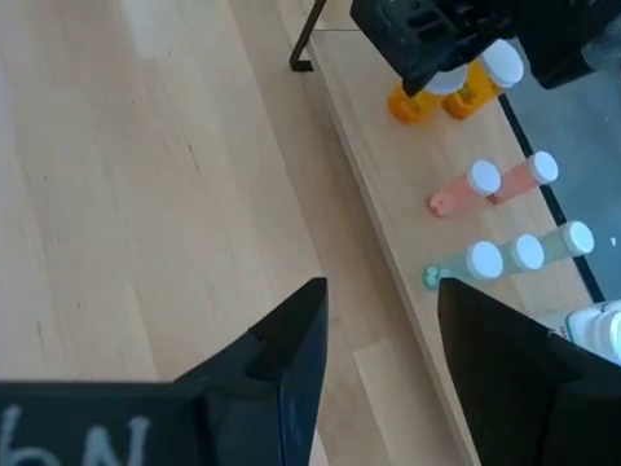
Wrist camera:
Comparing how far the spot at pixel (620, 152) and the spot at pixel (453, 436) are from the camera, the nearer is the spot at pixel (453, 436).
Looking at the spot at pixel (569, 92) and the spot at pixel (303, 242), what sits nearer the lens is the spot at pixel (303, 242).
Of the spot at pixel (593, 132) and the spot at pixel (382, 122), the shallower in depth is the spot at pixel (382, 122).
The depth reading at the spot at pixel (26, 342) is 270 mm.
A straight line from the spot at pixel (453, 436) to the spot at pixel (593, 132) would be 2198 mm long.
